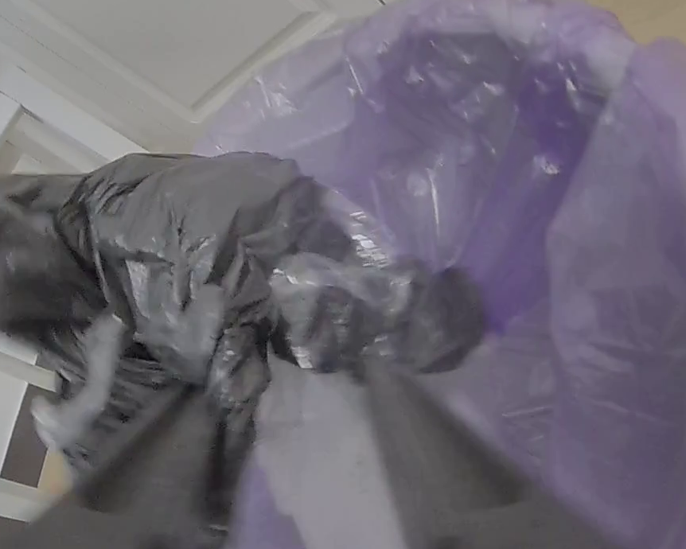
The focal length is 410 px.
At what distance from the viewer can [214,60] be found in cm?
46.9

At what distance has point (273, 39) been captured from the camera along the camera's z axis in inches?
17.21

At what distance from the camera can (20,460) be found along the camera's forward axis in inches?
31.79

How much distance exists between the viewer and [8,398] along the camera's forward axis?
31.86 inches

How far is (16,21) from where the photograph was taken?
39.3cm

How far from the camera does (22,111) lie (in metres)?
0.254
